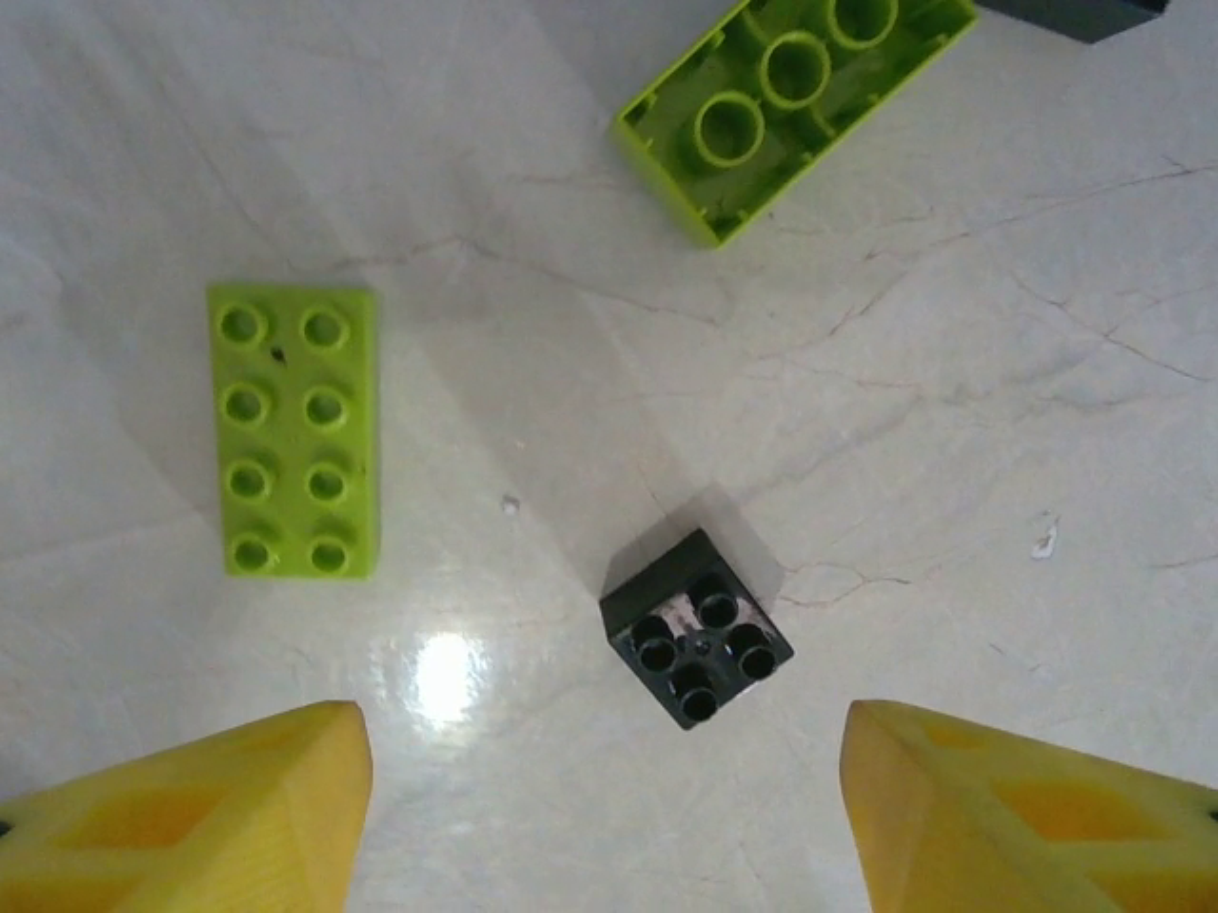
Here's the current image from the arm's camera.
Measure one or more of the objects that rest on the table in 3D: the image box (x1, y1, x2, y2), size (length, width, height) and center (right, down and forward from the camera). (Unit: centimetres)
green toy brick: [207, 285, 379, 578]; [6.1, 3.2, 1.5]; [-6.6, -0.5, 15.8] cm
black toy brick: [599, 531, 794, 728]; [3.2, 3.1, 2.4]; [1.9, 3.9, 17.4] cm

